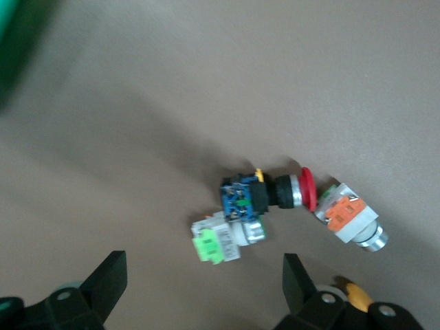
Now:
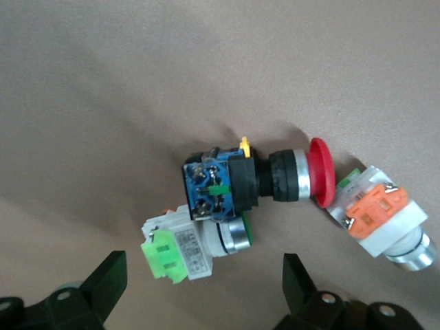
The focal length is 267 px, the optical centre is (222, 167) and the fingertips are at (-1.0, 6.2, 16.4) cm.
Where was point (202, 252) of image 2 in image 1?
[233, 243]
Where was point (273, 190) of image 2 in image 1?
[277, 202]
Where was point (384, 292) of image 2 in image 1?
[356, 267]
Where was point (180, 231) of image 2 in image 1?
[218, 229]
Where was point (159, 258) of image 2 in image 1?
[204, 248]
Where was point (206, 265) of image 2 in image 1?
[236, 251]
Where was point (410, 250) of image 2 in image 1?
[369, 237]
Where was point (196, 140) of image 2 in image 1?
[225, 169]
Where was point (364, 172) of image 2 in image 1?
[337, 187]
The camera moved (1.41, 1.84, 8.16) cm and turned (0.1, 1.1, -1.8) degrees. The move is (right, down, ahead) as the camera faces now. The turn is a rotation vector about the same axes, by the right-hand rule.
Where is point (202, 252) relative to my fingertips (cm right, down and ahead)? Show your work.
In image 1: (233, 243)
Lens distortion: small
Without the rotation = (233, 243) rotated by (-0.1, -1.1, 1.8) degrees = (225, 244)
Parallax in x = 225 − 202 = 23 px
Pixels from centre = 225 − 222 = 3 px
Depth = (focal length × move right − pixels from centre × move ahead) / parallax = (267 × 1.41 − 3 × 8.16) / 23 = (376.47 − 24.48) / 23 = 351.99 / 23 = 15.3 cm
Right of the camera = (x − centre x) × depth / focal length = (202 − 222) × 15.3 / 267 = -1.1 cm
Down from the camera = (y − centre y) × depth / focal length = (252 − 167) × 15.3 / 267 = 4.9 cm
From the fingertips = (right, down, depth) − fingertips = (-1.1, 4.9, 15.3) − (-1.0, 6.2, 16.4) = (-0.1, -1.3, -1.1) cm
Between the fingers? maybe
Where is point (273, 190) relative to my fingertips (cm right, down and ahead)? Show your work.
In image 1: (277, 202)
Lens distortion: small
Without the rotation = (277, 202) rotated by (-0.1, -1.1, 1.8) degrees = (271, 204)
Parallax in y = 204 − 190 = 14 px
Pixels from centre = 204 − 167 = 37 px
Depth = (focal length × move down − pixels from centre × move ahead) / parallax = (267 × 1.84 − 37 × 8.16) / 14 = (491.28 − 301.92) / 14 = 189.36 / 14 = 13.5 cm
Right of the camera = (x − centre x) × depth / focal length = (273 − 222) × 13.5 / 267 = 2.6 cm
Down from the camera = (y − centre y) × depth / focal length = (190 − 167) × 13.5 / 267 = 1.2 cm
From the fingertips = (right, down, depth) − fingertips = (2.6, 1.2, 13.5) − (-1.0, 6.2, 16.4) = (3.6, -5.0, -2.9) cm
Between the fingers? no
